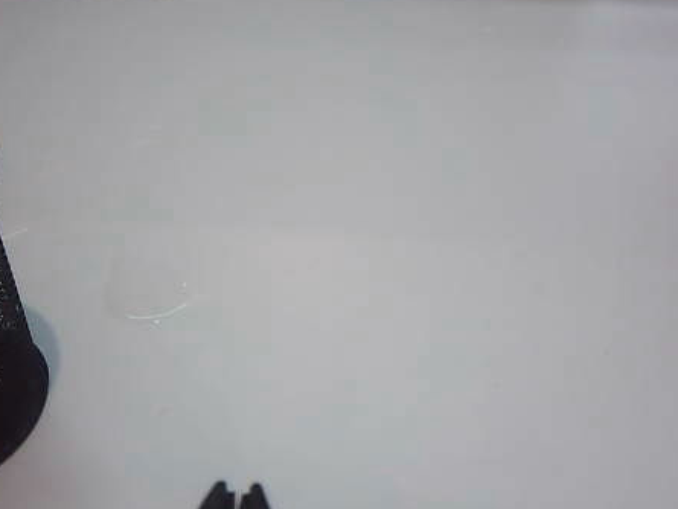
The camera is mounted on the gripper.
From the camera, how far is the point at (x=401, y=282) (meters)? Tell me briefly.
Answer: Measured from the camera, the point at (x=401, y=282) is 0.316m away.
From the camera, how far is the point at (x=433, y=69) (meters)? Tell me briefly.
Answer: Measured from the camera, the point at (x=433, y=69) is 0.503m away.
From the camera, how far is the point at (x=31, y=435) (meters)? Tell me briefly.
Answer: Measured from the camera, the point at (x=31, y=435) is 0.239m away.
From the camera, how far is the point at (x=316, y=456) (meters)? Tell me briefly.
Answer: Measured from the camera, the point at (x=316, y=456) is 0.241m away.
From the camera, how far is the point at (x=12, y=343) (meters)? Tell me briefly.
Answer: Measured from the camera, the point at (x=12, y=343) is 0.242m away.
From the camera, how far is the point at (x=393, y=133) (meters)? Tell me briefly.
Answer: Measured from the camera, the point at (x=393, y=133) is 0.426m away.
